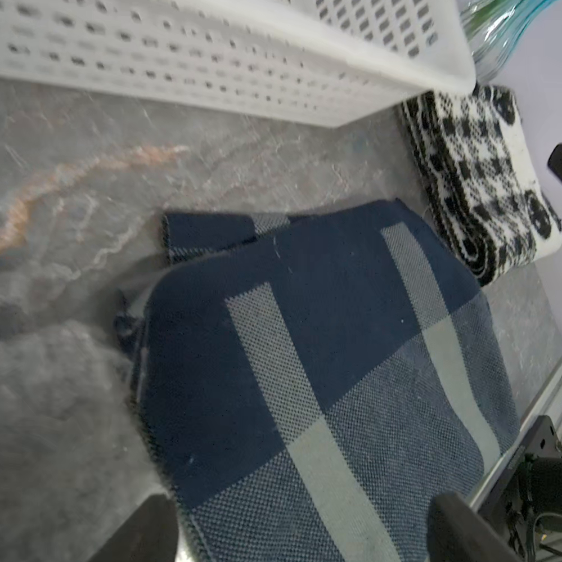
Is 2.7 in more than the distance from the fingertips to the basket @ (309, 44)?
No.
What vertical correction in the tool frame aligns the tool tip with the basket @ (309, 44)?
Up by 4.2 in.
